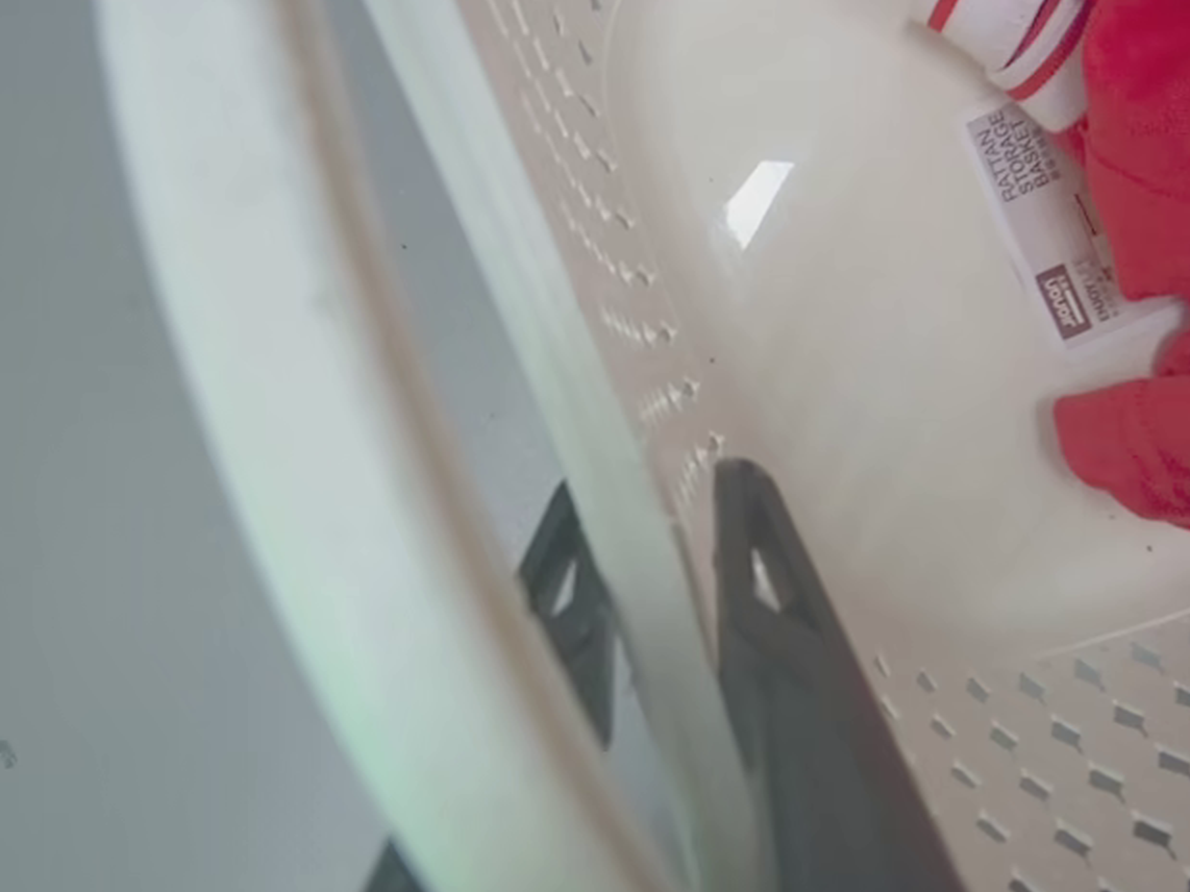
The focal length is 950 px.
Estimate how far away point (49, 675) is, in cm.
45.9
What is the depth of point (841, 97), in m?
0.255
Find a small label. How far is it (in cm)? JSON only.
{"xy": [1033, 193], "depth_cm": 24.3}
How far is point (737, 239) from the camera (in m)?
0.258
